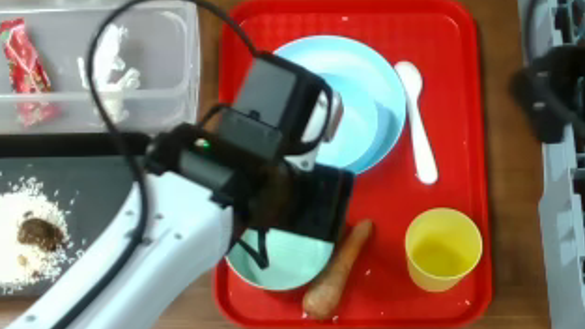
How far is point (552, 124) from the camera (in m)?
0.600
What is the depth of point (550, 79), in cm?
58.8
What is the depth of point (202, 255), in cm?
54.0
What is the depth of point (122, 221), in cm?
51.5
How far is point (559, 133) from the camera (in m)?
0.606
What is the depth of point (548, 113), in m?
0.593
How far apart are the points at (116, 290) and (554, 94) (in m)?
0.321
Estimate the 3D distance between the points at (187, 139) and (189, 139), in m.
0.001
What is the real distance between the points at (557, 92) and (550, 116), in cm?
1.9
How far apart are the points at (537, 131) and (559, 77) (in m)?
0.043
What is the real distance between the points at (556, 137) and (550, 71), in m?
0.047
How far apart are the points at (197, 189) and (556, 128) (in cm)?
25.6
